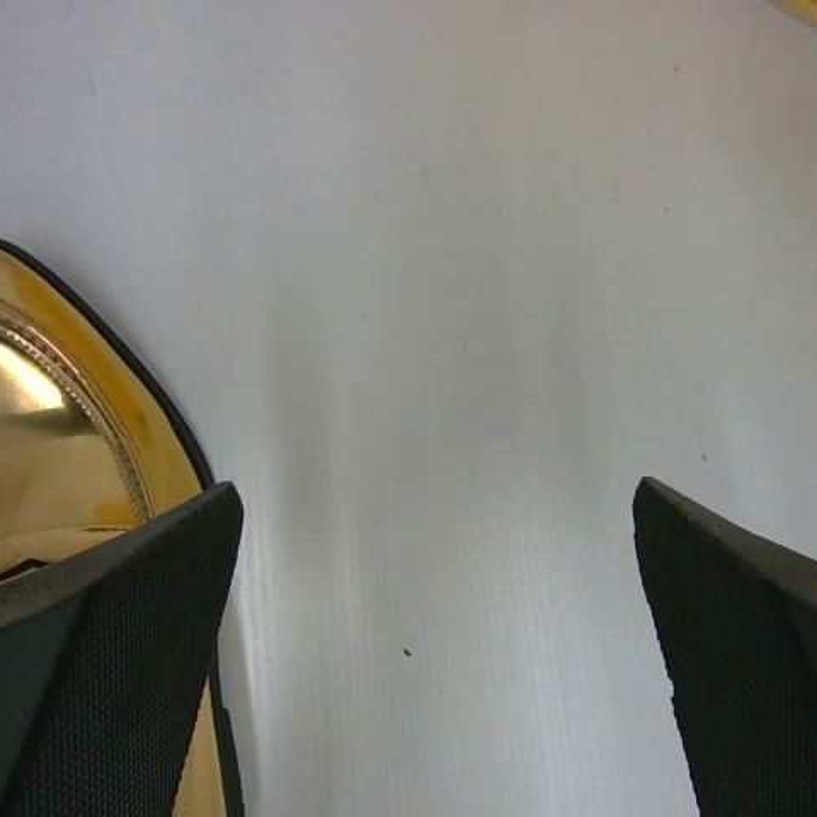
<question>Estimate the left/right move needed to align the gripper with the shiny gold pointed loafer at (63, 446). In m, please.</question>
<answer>left 0.142 m</answer>
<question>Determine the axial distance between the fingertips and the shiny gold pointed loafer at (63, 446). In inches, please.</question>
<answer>roughly 2.8 in</answer>
